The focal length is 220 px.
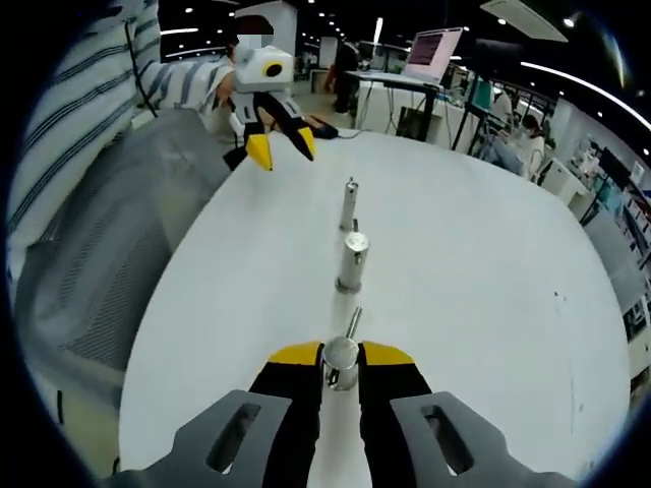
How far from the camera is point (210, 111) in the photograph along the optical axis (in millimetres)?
263

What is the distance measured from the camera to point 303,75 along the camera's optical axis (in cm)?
406.6

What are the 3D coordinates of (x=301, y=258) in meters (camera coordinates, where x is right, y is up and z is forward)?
(-0.037, -0.011, 0.232)

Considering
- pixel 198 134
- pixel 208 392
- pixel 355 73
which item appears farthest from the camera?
pixel 355 73

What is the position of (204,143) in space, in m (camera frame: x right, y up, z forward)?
(-0.229, 0.183, 0.293)

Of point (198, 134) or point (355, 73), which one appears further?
point (355, 73)

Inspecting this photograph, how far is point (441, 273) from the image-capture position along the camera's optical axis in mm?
232

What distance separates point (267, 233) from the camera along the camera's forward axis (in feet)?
0.828

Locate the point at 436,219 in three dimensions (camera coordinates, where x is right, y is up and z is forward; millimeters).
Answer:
(152, 45, 299)

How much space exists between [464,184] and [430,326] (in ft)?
1.143

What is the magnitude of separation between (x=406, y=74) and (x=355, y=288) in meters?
0.870

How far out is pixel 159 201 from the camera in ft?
0.743

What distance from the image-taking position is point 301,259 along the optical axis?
0.231 meters

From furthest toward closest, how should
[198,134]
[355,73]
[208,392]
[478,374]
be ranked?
[355,73]
[198,134]
[478,374]
[208,392]

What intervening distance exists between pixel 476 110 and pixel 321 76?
4087mm

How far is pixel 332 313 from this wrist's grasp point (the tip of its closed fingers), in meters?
0.068

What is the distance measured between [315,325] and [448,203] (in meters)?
0.296

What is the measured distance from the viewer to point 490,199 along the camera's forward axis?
1.211 feet

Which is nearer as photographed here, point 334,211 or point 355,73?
point 334,211

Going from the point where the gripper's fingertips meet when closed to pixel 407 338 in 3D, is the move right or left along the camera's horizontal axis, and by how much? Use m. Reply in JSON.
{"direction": "right", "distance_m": 0.062}

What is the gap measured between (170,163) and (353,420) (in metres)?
0.393

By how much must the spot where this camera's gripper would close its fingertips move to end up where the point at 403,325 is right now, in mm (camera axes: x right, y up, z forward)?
(60, -11, 63)

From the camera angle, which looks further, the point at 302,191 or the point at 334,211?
the point at 302,191

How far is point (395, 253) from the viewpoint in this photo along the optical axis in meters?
0.247

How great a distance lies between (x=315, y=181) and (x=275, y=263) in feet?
0.558

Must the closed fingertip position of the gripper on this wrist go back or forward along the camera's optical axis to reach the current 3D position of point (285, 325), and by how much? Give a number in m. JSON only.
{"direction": "forward", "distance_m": 0.055}

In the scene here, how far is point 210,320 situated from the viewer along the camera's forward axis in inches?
6.82
